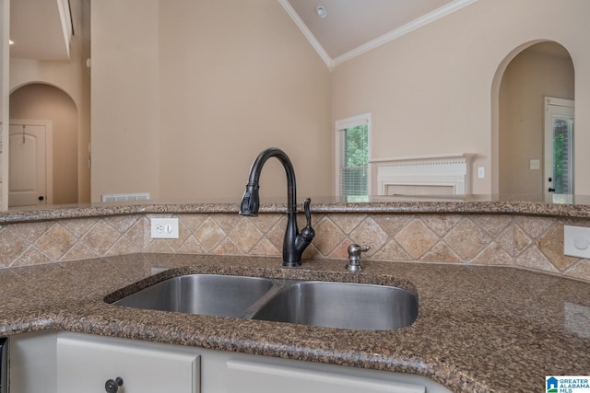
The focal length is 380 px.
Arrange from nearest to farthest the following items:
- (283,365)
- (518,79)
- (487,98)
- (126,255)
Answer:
(283,365) → (126,255) → (487,98) → (518,79)

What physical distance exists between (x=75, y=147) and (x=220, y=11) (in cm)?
306

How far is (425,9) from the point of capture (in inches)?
174

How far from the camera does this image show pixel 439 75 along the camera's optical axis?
14.5 ft

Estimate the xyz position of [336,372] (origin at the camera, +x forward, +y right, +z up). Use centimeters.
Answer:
(64, 7, -30)

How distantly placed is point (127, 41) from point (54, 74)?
1379 millimetres

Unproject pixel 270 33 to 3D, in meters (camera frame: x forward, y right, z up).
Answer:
(5.64, -0.37, 2.44)

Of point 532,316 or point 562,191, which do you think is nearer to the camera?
point 532,316

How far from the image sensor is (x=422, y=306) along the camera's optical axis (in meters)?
0.80

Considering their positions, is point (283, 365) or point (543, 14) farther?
point (543, 14)

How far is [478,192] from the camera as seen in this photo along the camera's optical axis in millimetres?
4016

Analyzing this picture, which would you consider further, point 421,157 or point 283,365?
point 421,157

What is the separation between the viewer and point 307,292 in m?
1.11

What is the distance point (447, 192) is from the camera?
431cm

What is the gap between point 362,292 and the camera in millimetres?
1072

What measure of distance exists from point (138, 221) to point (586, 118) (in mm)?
3730

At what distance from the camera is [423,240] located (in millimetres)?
1188

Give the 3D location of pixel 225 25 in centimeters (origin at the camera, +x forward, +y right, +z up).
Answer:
(523, -97, 238)

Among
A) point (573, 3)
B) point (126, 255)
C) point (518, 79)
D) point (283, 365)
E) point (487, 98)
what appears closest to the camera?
point (283, 365)

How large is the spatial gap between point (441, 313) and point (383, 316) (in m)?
0.30

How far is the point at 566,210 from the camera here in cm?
95

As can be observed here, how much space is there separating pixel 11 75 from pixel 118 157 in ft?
6.53

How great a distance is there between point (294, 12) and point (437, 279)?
5666mm
